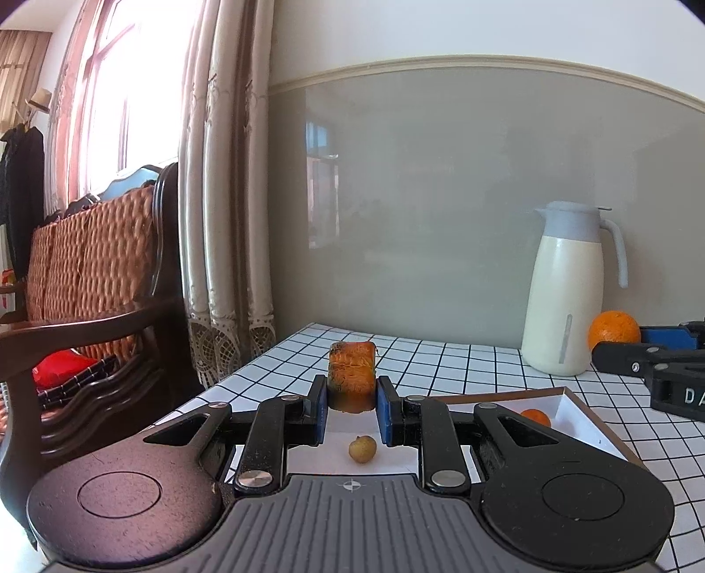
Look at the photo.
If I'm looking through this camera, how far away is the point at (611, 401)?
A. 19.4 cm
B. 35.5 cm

B

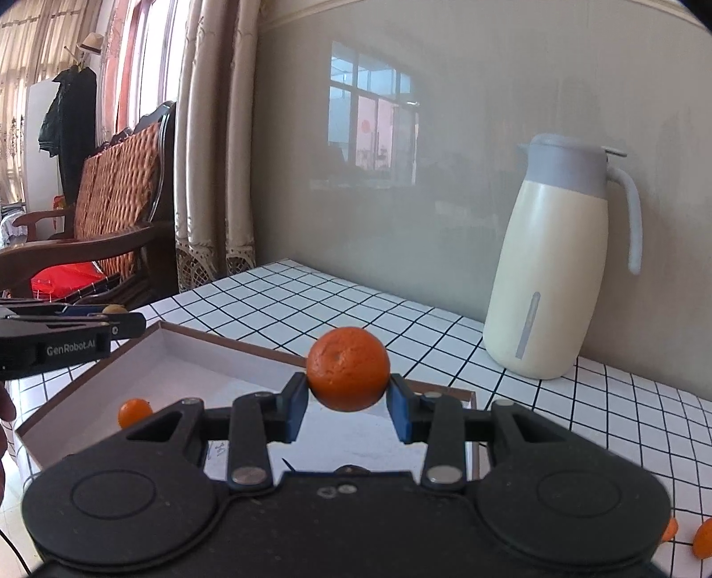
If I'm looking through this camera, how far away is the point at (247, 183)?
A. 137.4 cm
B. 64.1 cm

B

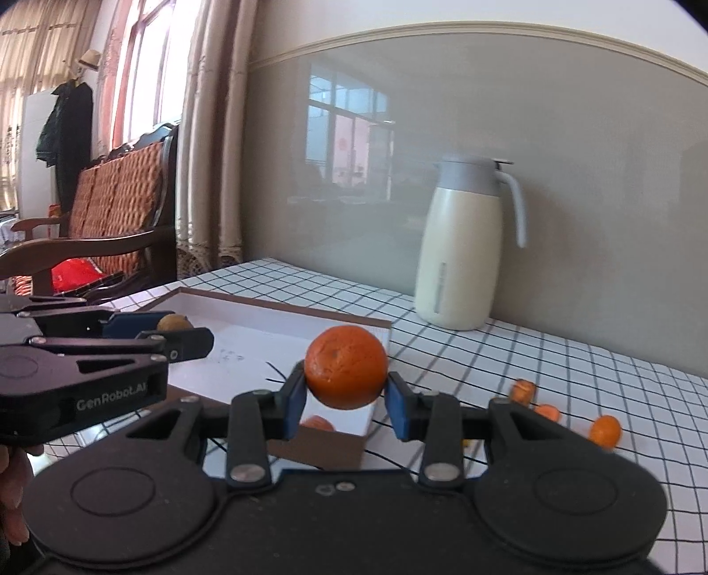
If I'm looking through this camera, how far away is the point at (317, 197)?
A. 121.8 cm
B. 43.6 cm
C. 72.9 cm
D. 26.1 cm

C

